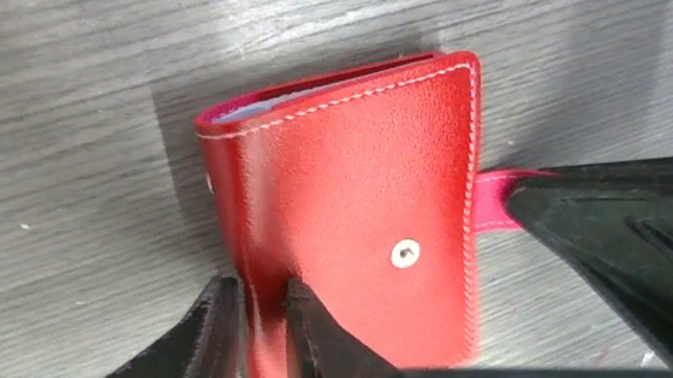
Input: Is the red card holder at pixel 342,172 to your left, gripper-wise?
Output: No.
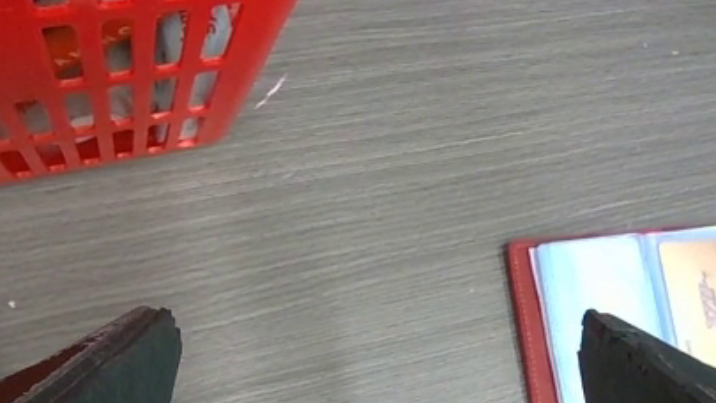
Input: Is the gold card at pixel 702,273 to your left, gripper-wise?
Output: No.
